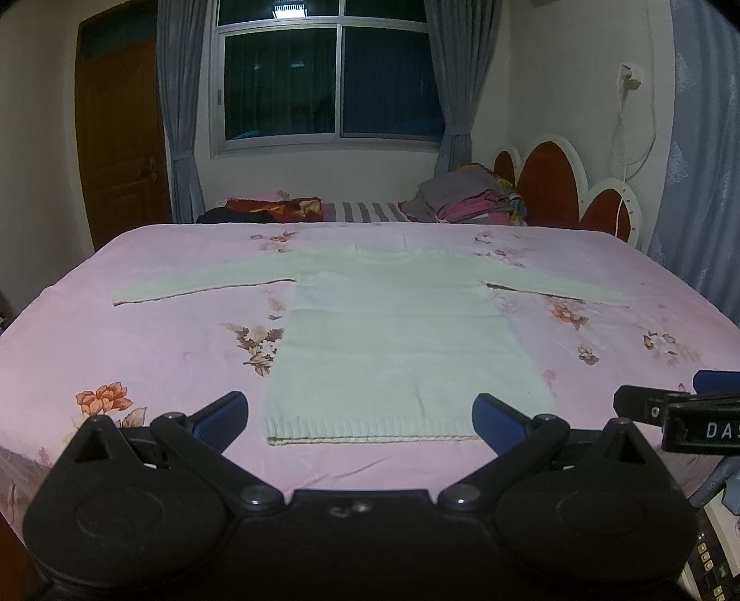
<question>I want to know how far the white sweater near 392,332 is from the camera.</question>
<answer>0.51 m</answer>
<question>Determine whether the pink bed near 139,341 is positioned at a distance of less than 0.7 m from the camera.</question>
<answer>yes</answer>
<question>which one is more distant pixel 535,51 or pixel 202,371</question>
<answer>pixel 535,51</answer>
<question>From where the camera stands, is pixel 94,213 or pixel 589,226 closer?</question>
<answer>pixel 589,226</answer>
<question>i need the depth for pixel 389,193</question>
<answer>2.31 m</answer>
